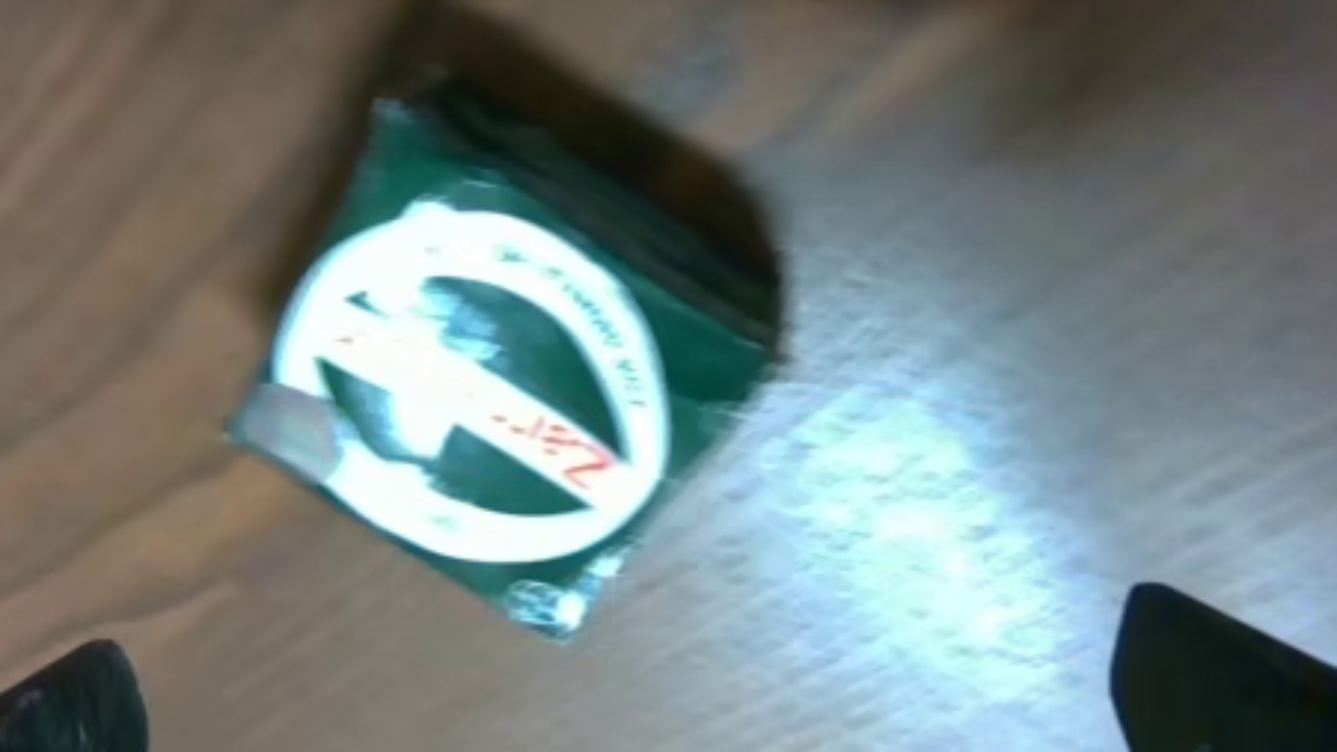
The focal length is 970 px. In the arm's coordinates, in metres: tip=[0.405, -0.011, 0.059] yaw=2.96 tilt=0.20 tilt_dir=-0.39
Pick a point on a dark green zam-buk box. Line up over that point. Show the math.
Dark green zam-buk box: pixel (521, 361)
Where the gripper would land: (657, 471)
Error right in the image ≈ -0.019 m
Error up in the image ≈ 0.016 m
Image right, in the arm's axes = (cos(yaw), sin(yaw)) = (cos(2.96), sin(2.96)) = (-0.984, 0.181)
Image up, in the arm's axes = (-sin(yaw), cos(yaw)) = (-0.181, -0.984)
Move = error right × image right + error up × image up = -0.019 × (-0.984, 0.181) + 0.016 × (-0.181, -0.984) = (0.016, -0.019) m
New position = tip + move = (0.405, -0.011) + (0.016, -0.019) = (0.421, -0.030) m
Distance to move = √(0.016² + (-0.019)²) = 0.025 m
Lined up to begin with (within 0.02 m)? 0.025 ≥ 0.02, so no
